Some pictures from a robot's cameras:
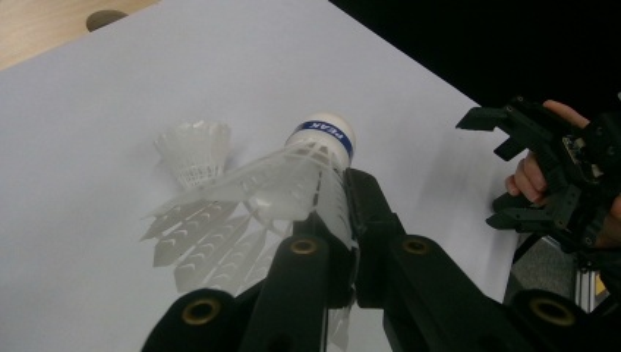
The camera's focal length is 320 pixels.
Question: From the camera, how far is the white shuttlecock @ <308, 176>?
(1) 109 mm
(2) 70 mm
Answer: (1) 109 mm

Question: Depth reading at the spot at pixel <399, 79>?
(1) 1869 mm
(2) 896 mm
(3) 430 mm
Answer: (3) 430 mm

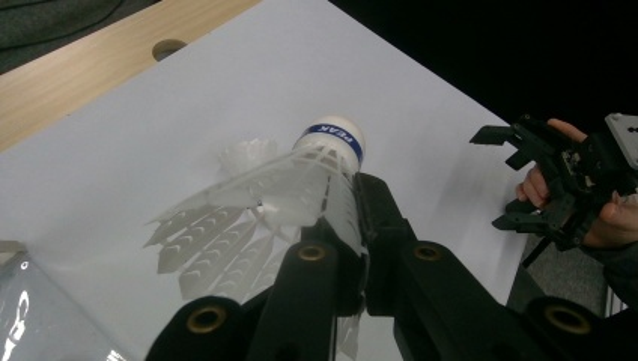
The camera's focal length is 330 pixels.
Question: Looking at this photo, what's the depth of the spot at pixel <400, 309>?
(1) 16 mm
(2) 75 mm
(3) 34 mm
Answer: (2) 75 mm

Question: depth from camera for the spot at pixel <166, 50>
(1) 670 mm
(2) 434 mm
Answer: (2) 434 mm

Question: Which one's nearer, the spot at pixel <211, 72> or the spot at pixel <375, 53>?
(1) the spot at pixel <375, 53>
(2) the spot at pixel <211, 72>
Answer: (2) the spot at pixel <211, 72>

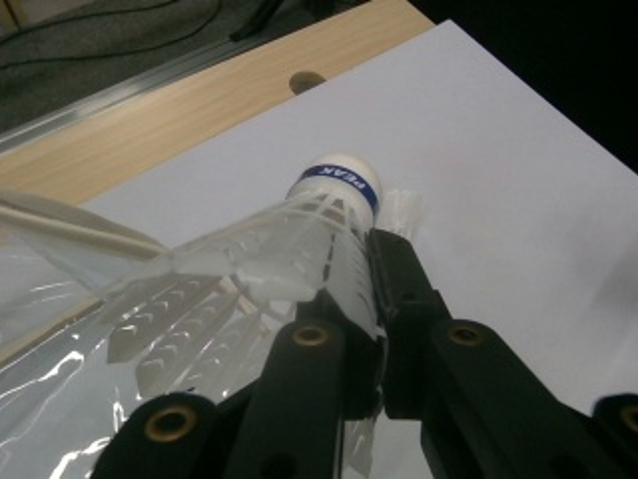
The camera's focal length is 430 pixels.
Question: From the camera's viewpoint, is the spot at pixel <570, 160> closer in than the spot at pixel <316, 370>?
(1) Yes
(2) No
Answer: (2) No

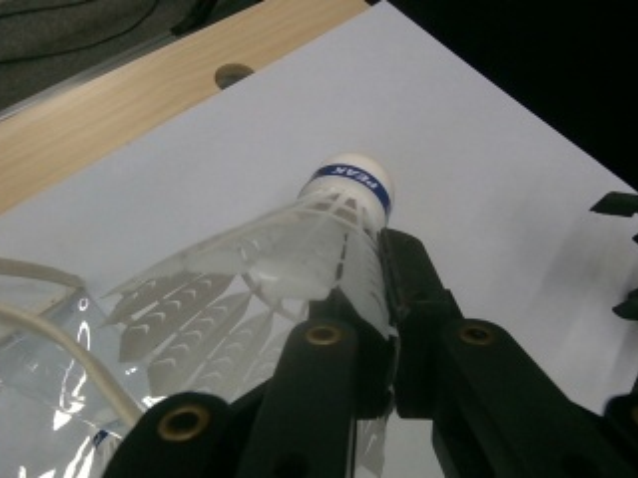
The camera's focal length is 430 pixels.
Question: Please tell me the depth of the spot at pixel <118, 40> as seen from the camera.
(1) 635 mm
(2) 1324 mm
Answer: (2) 1324 mm

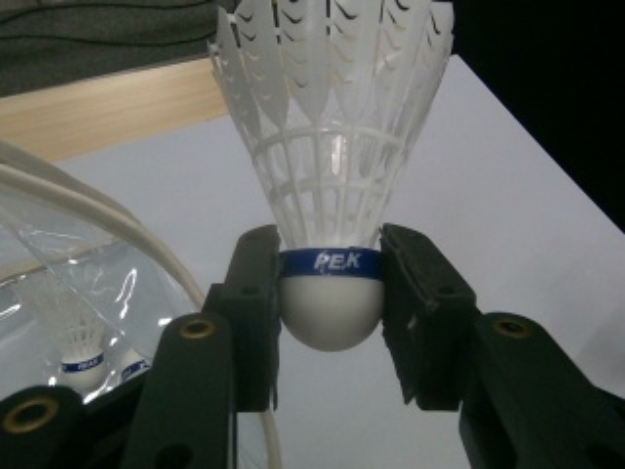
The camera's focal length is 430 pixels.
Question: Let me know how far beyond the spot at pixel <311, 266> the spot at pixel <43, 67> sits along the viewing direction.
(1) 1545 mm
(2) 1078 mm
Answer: (2) 1078 mm

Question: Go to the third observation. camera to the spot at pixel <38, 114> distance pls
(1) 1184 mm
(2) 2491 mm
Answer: (1) 1184 mm

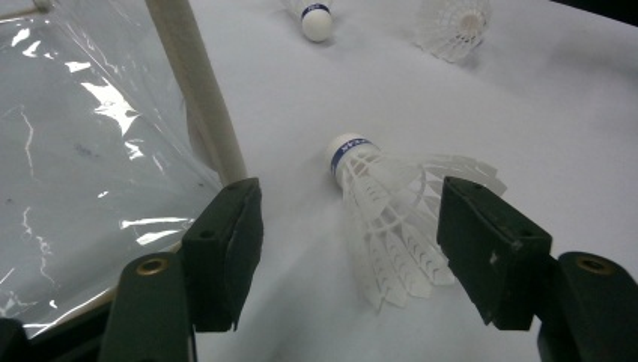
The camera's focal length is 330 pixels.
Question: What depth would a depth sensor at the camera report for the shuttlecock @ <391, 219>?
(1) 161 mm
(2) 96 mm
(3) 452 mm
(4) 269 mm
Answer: (1) 161 mm

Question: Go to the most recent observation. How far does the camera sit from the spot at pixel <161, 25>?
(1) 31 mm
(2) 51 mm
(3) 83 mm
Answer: (3) 83 mm

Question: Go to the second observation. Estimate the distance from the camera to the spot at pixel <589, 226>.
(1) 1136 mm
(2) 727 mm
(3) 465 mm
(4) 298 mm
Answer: (4) 298 mm

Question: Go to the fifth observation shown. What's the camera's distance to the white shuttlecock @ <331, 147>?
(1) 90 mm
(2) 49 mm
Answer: (1) 90 mm

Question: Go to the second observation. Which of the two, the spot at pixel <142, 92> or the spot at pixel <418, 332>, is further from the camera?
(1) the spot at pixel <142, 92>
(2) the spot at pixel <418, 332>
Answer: (1) the spot at pixel <142, 92>

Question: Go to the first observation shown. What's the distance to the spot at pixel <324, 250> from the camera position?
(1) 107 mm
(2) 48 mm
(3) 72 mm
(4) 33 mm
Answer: (3) 72 mm

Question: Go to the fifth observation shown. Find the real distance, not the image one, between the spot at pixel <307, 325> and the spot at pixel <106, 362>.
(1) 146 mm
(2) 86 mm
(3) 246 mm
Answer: (3) 246 mm

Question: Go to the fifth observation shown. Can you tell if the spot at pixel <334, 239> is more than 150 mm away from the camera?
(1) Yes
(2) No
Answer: (2) No

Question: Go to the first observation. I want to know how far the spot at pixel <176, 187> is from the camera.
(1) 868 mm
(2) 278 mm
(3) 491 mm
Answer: (2) 278 mm

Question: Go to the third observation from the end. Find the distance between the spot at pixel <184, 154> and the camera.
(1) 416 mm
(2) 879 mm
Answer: (1) 416 mm

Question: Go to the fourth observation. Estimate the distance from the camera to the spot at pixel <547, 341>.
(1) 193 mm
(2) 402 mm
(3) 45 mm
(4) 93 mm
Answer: (2) 402 mm

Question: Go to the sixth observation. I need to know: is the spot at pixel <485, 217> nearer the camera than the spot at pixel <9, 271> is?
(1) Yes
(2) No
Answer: (1) Yes

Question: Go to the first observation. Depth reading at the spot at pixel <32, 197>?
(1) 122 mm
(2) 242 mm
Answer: (2) 242 mm

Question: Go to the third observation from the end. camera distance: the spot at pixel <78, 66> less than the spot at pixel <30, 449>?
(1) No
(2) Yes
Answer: (1) No

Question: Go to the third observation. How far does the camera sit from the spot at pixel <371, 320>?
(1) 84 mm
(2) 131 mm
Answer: (1) 84 mm

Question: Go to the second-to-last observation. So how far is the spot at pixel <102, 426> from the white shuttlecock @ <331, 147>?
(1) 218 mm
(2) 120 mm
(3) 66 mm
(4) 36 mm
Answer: (3) 66 mm

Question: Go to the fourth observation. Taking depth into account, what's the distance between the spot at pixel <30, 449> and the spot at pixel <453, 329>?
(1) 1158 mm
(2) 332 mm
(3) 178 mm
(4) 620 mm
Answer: (2) 332 mm

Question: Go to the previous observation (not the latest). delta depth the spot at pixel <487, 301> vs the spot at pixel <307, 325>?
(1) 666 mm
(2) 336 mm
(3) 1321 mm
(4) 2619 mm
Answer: (2) 336 mm

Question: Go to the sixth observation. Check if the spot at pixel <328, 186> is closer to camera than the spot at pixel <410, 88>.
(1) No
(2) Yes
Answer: (2) Yes

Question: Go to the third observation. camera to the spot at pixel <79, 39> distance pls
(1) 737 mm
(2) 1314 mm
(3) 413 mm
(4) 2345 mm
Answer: (2) 1314 mm

